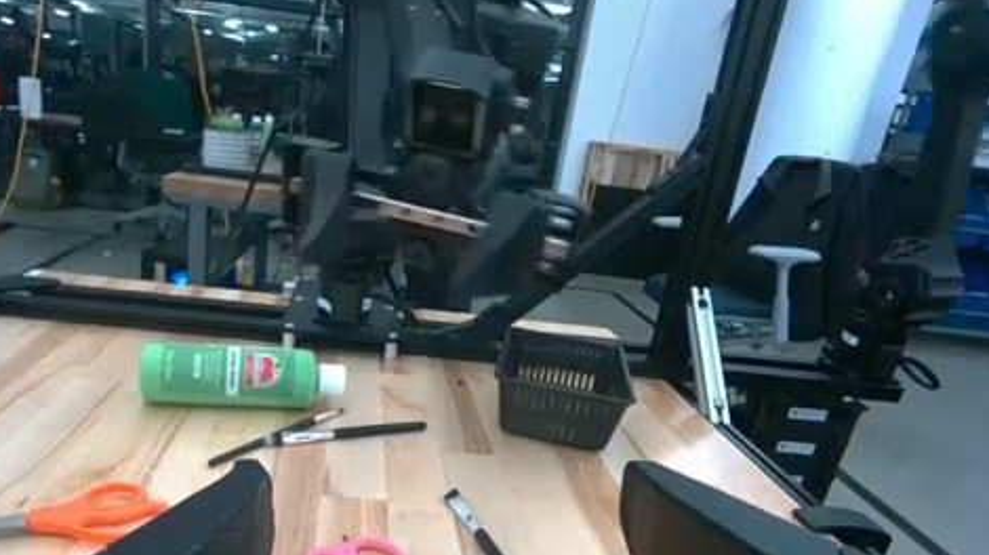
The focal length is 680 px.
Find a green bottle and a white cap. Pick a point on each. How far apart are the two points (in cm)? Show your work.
Green bottle: at (194, 373), depth ≈ 53.1 cm
White cap: at (331, 368), depth ≈ 57.1 cm
Gap across the image ≈ 10.3 cm
Depth gap = 57.1 - 53.1 = 4.0 cm
Straight-line distance = √(gap across the image² + depth gap²) = √(10.3² + 4.0²) = 11.0 cm
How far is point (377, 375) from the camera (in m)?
0.658
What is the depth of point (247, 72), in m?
3.364
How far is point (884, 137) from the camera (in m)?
3.392
